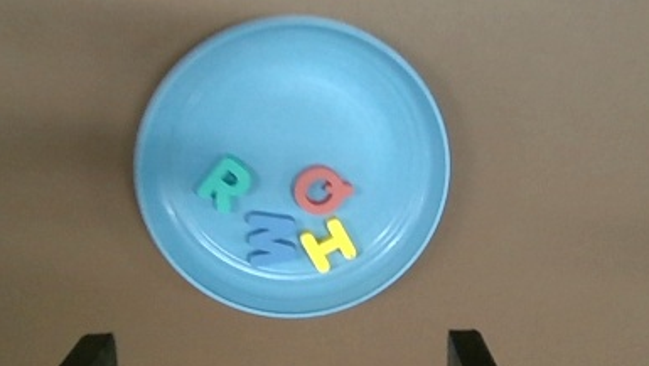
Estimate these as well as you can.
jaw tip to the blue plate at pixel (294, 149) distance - 26.9 centimetres
